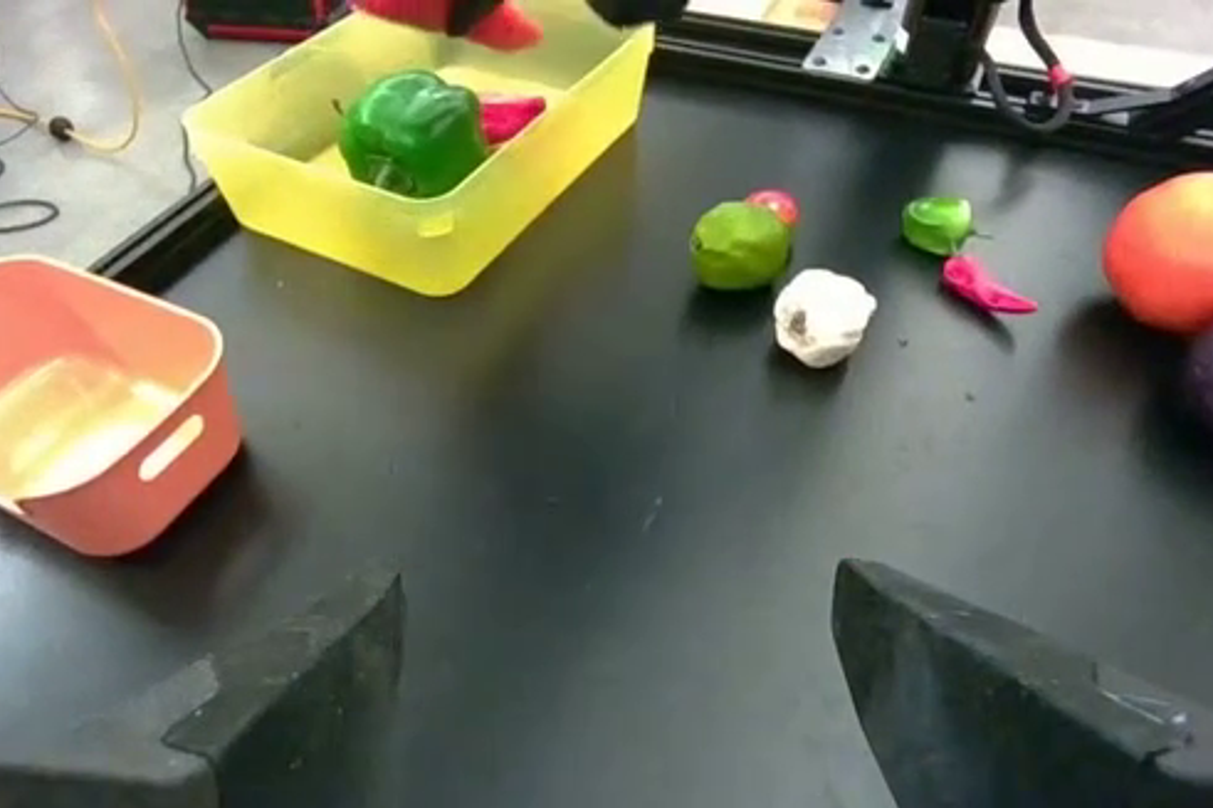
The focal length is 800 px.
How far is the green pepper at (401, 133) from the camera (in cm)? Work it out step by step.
Real size ≈ 8.0 cm
Opposite edges: (339, 133), (482, 133)
Size in pixels = 482 − 339 = 143 px
Distance from the camera = focal length × real size ÷ size in pixels = 800 × 8.0 ÷ 143 = 44.8 cm
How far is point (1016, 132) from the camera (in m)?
0.518
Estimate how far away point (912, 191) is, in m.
0.486
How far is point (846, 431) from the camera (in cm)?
36.6
